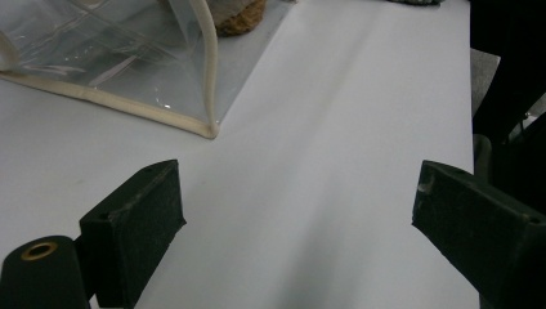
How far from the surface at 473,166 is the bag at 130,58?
31.2 centimeters

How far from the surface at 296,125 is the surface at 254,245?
10.5 centimeters

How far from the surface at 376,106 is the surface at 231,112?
13.1 centimeters

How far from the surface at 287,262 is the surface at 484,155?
32.0 centimeters

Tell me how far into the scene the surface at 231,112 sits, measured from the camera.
23.3 centimeters

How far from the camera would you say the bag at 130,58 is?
26.0 centimeters

